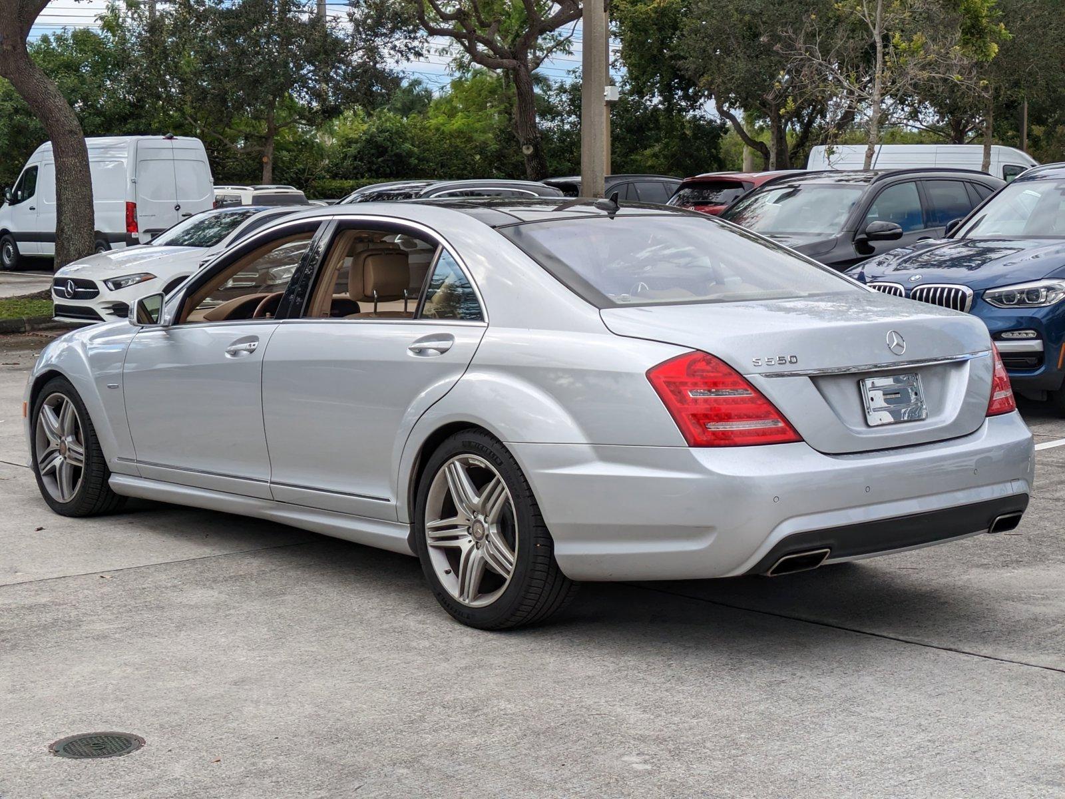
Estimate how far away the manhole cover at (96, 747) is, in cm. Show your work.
Opposite edges: (48, 748), (144, 742)
Actual size ≈ 25.8 cm
Apparent size = √((144 − 48)² + (748 − 742)²) = 96 px
Focal length ≈ 1420 px
Depth = focal length × actual size / apparent size = 1420 × 25.8 / 96 = 381.6 cm
